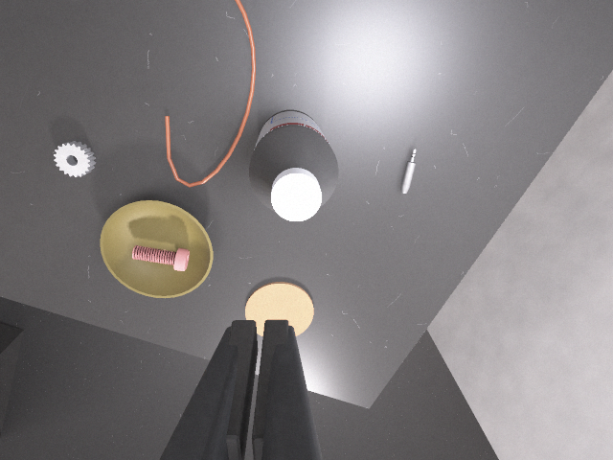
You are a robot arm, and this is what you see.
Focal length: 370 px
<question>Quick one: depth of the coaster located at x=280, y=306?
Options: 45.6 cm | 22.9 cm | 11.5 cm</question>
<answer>45.6 cm</answer>
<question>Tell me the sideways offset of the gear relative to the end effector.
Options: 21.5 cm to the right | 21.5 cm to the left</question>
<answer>21.5 cm to the left</answer>
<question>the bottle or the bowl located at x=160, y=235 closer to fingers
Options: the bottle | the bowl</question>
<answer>the bottle</answer>
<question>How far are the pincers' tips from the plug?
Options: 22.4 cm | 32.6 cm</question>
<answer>32.6 cm</answer>
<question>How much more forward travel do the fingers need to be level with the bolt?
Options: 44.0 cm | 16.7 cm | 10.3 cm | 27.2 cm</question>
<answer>27.2 cm</answer>
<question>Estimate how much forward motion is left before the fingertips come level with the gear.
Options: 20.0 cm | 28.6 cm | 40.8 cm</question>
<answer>28.6 cm</answer>
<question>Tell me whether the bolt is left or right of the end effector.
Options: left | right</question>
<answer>left</answer>
